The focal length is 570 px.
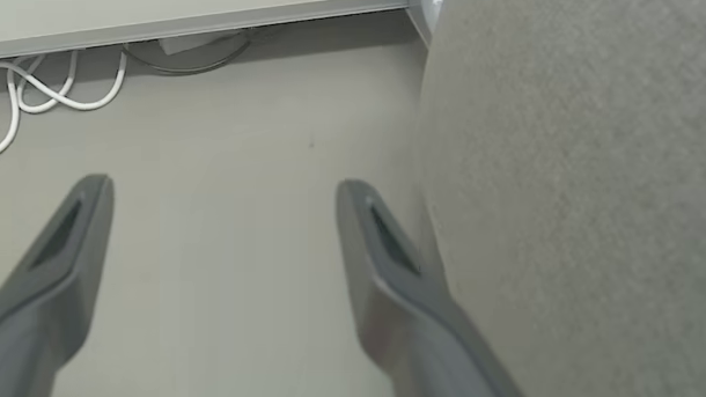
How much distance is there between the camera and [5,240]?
1.511 ft

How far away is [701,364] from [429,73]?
0.751ft

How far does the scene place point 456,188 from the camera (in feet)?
0.98

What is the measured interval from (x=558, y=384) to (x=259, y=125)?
1.381 feet

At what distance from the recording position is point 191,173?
52.5cm

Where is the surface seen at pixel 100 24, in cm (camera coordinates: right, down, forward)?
(-25.5, -17.7, 52.8)

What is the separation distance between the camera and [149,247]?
469 mm

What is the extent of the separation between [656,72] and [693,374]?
76 mm

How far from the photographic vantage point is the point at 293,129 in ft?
1.87

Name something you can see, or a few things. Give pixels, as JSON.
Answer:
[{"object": "coiled white cable", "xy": [27, 100]}]

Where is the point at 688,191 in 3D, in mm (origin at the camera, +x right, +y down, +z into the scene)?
(78, -2, 153)

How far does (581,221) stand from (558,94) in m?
0.04

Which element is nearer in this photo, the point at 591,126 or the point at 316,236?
the point at 591,126

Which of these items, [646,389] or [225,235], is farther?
[225,235]

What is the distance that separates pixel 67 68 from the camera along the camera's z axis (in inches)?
23.74

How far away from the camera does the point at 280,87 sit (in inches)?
24.05

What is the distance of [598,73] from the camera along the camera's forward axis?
0.608 ft

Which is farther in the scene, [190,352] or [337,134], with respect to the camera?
[337,134]
